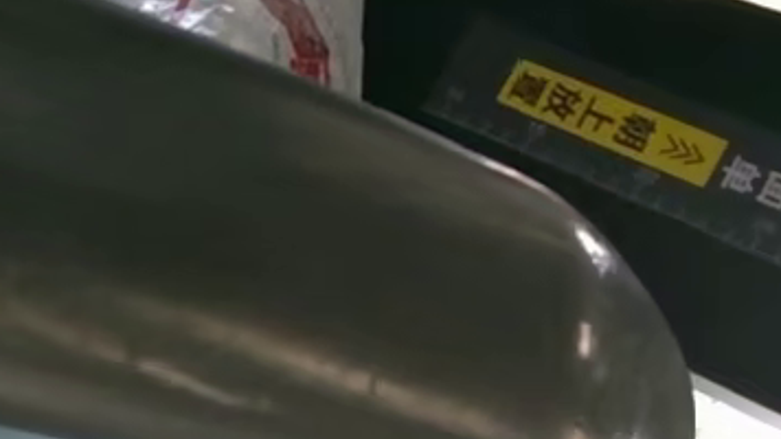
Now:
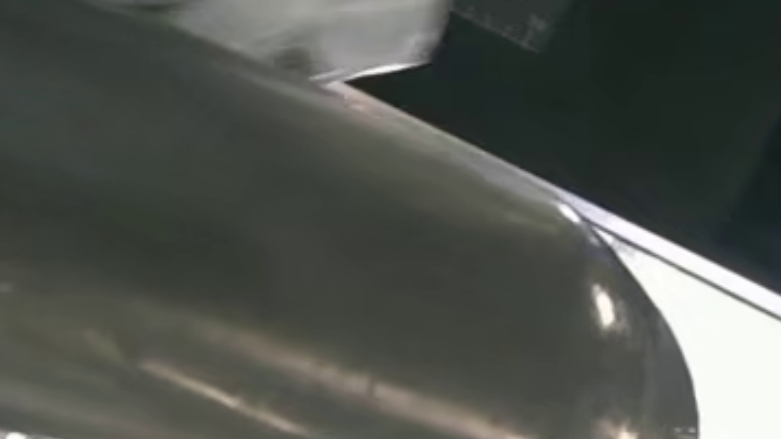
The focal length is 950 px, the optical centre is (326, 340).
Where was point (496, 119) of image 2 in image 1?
out of view
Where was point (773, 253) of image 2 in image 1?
out of view
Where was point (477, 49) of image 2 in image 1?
out of view
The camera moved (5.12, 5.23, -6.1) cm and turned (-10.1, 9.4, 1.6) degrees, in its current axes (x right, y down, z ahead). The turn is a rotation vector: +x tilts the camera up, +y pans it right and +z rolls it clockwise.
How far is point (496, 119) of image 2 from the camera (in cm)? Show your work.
Same point in image 1: out of view, so can't triangulate
Depth by eye ≈ 41.3 cm
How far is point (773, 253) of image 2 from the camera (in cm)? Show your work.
Same point in image 1: out of view, so can't triangulate
Depth by eye ≈ 39.8 cm
